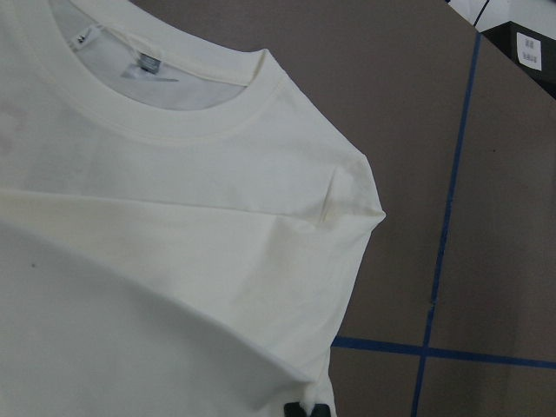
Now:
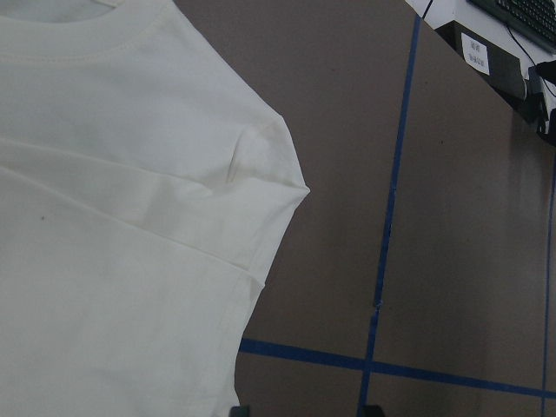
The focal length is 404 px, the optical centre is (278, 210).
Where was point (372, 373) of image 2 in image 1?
[427, 358]
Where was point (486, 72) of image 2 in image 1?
[538, 68]
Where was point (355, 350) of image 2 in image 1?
[415, 339]
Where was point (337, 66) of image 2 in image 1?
[408, 98]
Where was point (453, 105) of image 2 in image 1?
[506, 114]
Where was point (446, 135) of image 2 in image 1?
[498, 145]
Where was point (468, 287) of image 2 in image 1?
[509, 279]
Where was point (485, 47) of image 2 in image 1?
[539, 42]
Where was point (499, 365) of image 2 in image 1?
[531, 343]
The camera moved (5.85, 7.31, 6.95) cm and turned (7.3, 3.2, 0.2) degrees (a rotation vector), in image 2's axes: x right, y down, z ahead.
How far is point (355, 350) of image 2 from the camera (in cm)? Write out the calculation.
Match in image 1: (415, 339)
Lens distortion: small
With the camera's turn undone = (415, 339) rotated by (-7.3, -3.2, -0.2) degrees = (397, 395)
Parallax in y = 395 - 350 = 45 px
Pixels from centre = 395 - 210 = 185 px
Depth = (focal length * move down - pixels from centre * move ahead) / parallax = (404 * 7.31 - 185 * 6.95) / 45 = (2953.24 - 1285.75) / 45 = 1667.49 / 45 = 37.1 cm
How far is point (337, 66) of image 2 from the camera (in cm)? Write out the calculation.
Match in image 1: (408, 98)
Lens distortion: small
With the camera's turn undone = (408, 98) rotated by (-7.3, -3.2, -0.2) degrees = (380, 153)
Parallax in y = 153 - 66 = 87 px
Pixels from centre = 153 - 210 = -57 px
Depth = (focal length * move down - pixels from centre * move ahead) / parallax = (404 * 7.31 - (-57) * 6.95) / 87 = (2953.24 - (-396.15)) / 87 = 3349.39 / 87 = 38.5 cm
